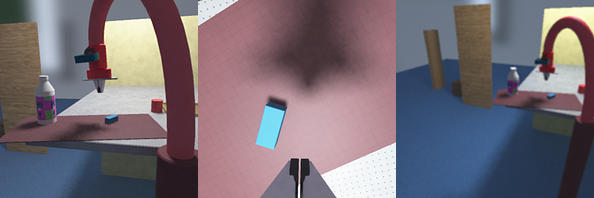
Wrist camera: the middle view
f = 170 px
Question: please estimate depth for the block at (270, 125)
Measure in millimeters. Just the number.
Answer: 197

Question: Which has the larger depth value, pixel (390, 89) or pixel (244, 188)?
Answer: pixel (244, 188)

Question: Report the depth value at pixel (285, 45). Measure in millimeters. Just the number.
Answer: 200

Question: 130 millimetres — is pixel (270, 26) closer than that to the camera? Reply YES or NO.
Answer: NO.

Question: What's the range from the camera to pixel (331, 99), in millimeters? Just the number.
Answer: 206

Question: Estimate the distance between the camera and pixel (359, 68). Measure in millimeters. Just the number.
Answer: 196

